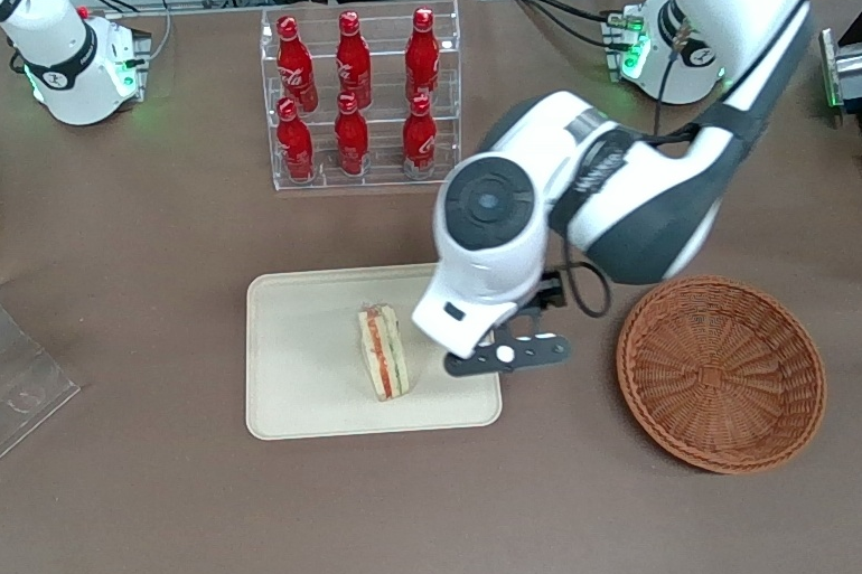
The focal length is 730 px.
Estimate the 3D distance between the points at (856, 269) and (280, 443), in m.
0.930
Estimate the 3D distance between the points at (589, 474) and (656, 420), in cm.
12.1
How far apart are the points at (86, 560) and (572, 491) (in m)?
0.690
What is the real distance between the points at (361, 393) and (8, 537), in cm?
54.1
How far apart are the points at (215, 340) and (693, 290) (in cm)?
73.1
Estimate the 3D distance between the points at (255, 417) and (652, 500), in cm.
57.8
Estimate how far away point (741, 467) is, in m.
0.985
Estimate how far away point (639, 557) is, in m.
0.996
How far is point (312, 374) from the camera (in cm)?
111.2
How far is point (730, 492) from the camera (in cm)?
101.8
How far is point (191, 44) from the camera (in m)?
1.370
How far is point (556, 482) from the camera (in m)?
1.036
